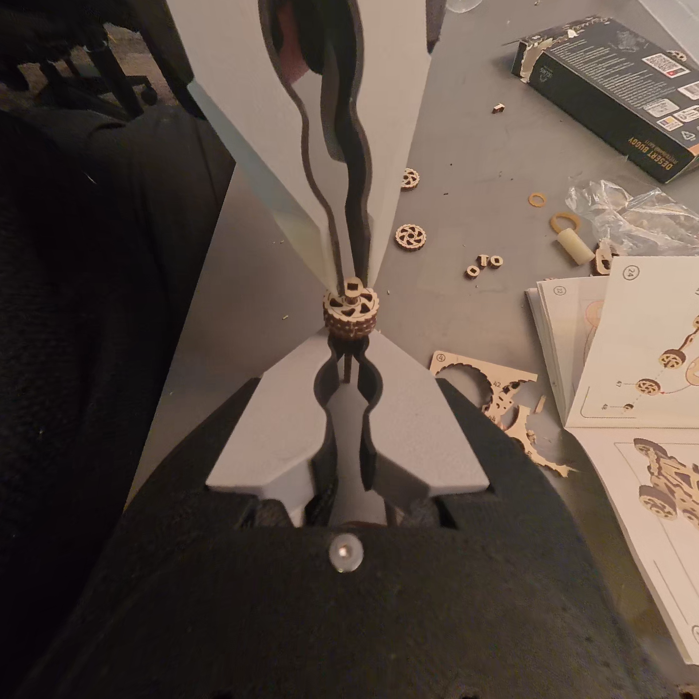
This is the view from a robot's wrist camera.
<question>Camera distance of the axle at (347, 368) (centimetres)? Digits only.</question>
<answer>16.0</answer>
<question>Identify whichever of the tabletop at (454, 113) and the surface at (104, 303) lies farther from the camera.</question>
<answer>tabletop at (454, 113)</answer>
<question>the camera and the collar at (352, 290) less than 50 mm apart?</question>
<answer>no</answer>
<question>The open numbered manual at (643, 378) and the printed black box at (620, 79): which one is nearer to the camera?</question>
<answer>open numbered manual</answer>
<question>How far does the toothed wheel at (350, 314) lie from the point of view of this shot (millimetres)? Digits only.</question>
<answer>107</answer>
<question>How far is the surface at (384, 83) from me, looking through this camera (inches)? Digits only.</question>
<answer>3.0</answer>
